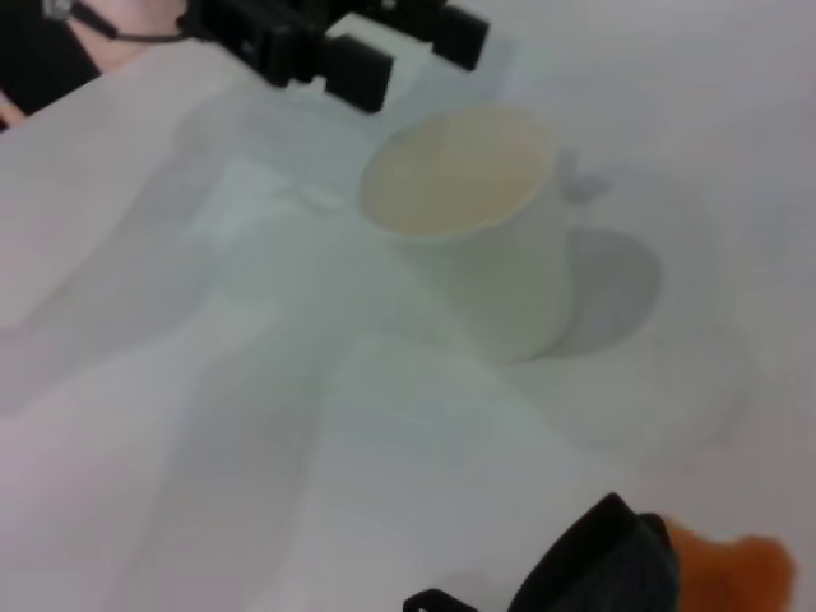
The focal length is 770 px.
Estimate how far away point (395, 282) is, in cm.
36.6
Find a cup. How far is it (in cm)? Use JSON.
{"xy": [460, 191], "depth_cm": 29.4}
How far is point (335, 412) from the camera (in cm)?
32.6
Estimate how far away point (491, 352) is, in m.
0.312
